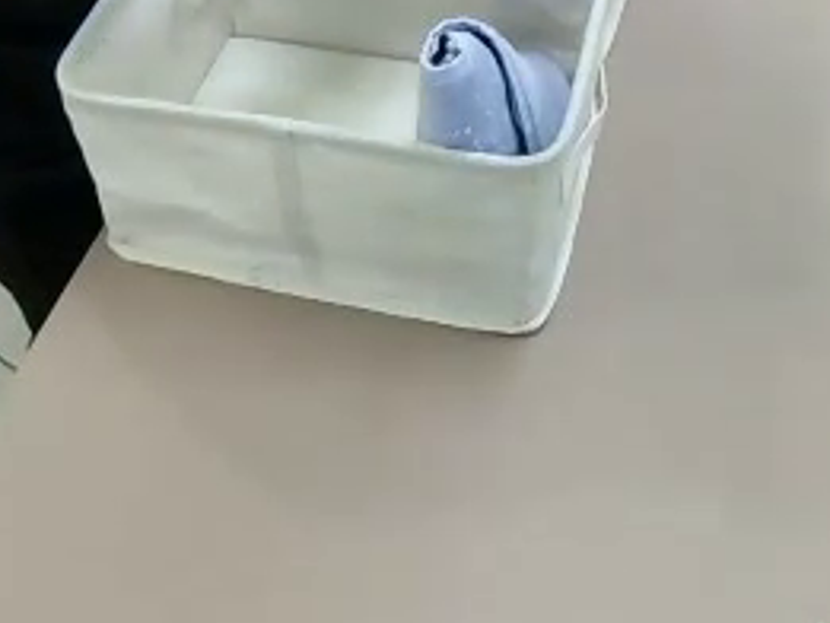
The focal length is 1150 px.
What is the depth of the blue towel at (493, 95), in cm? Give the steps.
Physical size ≈ 5.9 cm
Endpoints: (489, 150), (499, 33)
Apparent size = sqrt((499 - 489)^2 + (150 - 33)^2) = 117 px
Distance from the camera = focal length * physical size / apparent size = 1150 * 5.9 / 117 = 58.0 cm
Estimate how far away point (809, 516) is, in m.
0.590
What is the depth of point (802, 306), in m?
0.663
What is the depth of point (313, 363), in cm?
65.9
